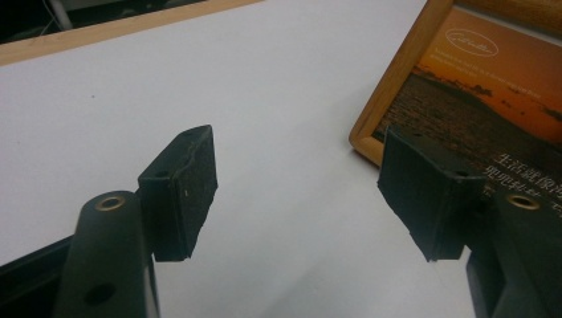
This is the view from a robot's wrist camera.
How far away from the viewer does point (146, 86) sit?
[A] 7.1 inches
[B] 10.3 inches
[B]
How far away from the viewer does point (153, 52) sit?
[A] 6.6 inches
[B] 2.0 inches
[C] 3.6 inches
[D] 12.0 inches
[D]
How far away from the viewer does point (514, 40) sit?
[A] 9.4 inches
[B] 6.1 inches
[B]
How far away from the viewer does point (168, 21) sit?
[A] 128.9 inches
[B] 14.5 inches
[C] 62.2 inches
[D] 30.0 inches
[B]
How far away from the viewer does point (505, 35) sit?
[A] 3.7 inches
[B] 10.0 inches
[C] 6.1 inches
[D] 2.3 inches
[C]
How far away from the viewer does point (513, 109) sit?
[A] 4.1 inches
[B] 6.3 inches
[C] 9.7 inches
[B]
